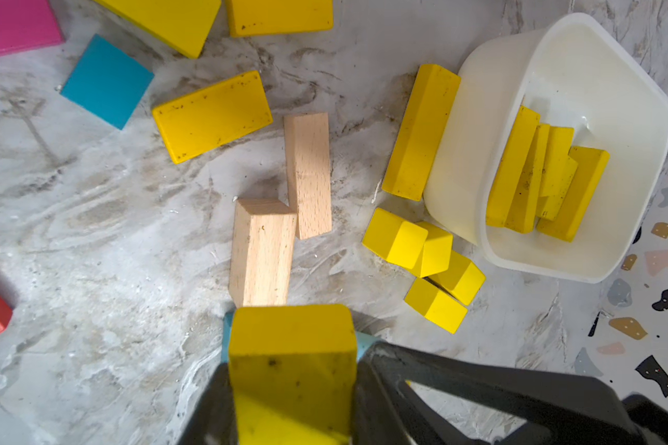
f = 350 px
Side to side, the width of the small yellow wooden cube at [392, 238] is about 3 cm.
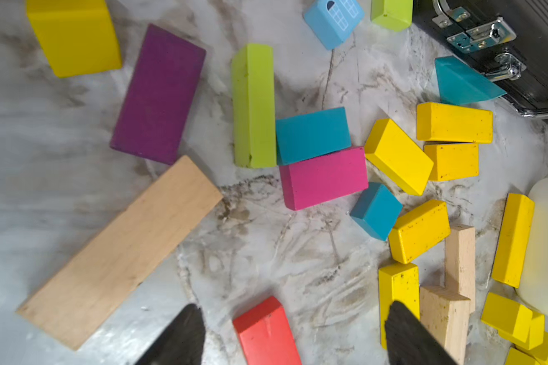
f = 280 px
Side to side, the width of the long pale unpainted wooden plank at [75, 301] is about 3 cm.
